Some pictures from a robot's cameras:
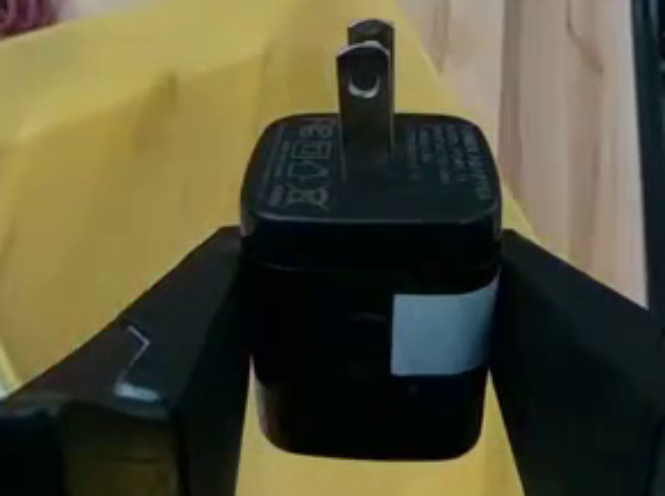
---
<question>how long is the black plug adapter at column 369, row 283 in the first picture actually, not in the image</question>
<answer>Estimated 0.059 meters.</answer>
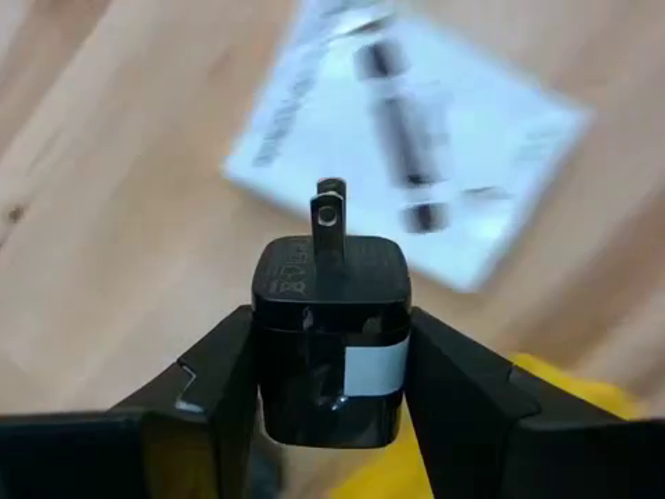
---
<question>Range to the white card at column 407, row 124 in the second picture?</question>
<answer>Roughly 0.173 meters.</answer>
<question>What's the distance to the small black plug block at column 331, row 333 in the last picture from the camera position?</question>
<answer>It's about 0.087 meters away.</answer>
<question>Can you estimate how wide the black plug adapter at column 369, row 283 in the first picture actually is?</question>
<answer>It's about 0.031 meters across.</answer>
